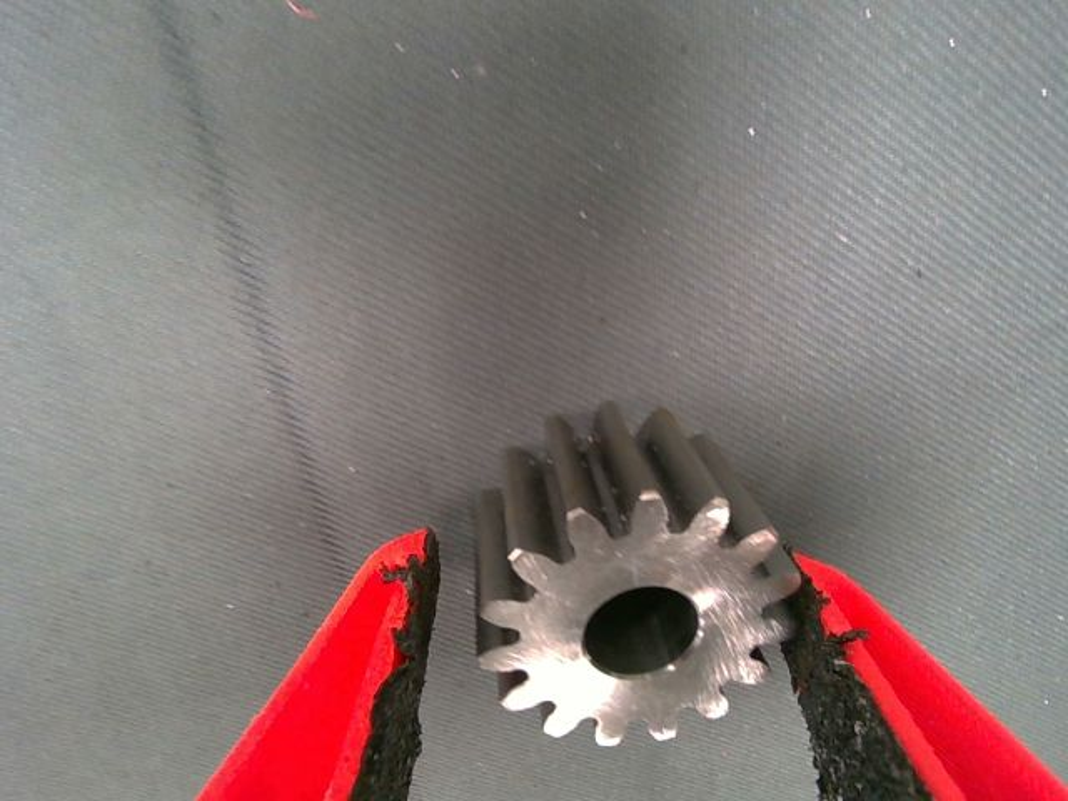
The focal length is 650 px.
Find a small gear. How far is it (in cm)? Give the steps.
Position in the image: (636, 621)
Edge pixels: (610, 744), (670, 418)
Apparent size = √((670 - 610)² + (744 - 418)²) = 331 px
Actual size ≈ 4.5 cm
Distance = focal length · actual size / apparent size = 650 · 4.5 / 331 = 8.8 cm
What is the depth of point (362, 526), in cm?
10.2
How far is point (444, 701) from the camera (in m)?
0.122
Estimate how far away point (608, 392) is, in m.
0.097
